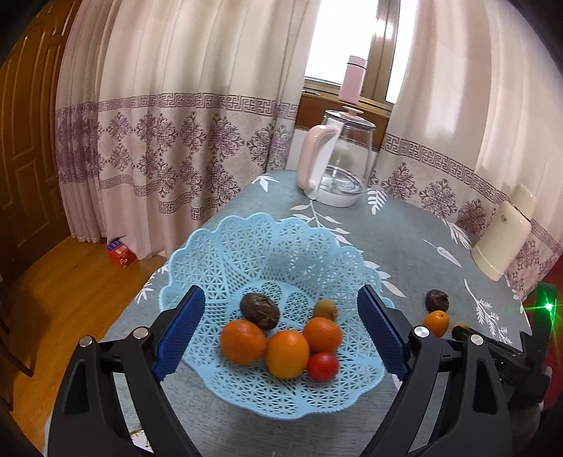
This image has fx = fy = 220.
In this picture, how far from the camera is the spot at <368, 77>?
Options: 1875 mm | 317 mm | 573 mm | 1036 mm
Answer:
573 mm
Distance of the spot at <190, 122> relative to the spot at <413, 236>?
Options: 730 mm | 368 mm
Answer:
730 mm
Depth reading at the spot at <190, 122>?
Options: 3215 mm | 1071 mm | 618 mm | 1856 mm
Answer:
618 mm
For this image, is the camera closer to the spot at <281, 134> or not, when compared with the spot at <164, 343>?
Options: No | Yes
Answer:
No
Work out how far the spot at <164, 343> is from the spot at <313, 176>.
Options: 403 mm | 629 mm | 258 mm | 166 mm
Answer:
403 mm
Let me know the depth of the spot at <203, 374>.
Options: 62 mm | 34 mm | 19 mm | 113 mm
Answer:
113 mm
